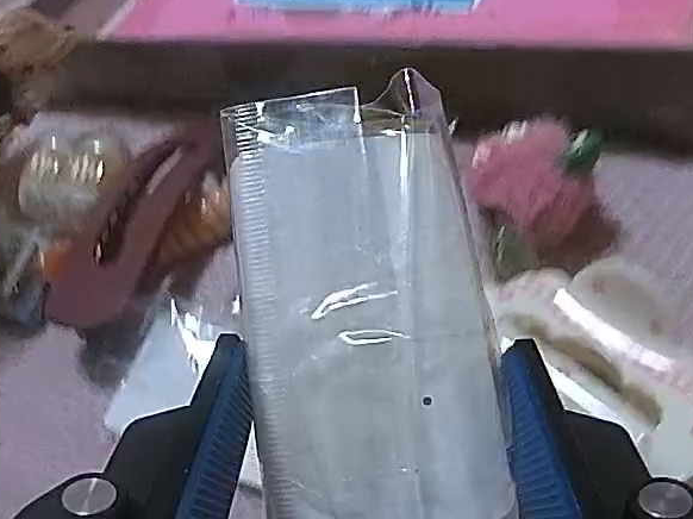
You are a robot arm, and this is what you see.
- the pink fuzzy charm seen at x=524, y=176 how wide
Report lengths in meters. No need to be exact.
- approx. 0.04 m
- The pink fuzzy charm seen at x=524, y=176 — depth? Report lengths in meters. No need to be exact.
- approx. 0.20 m
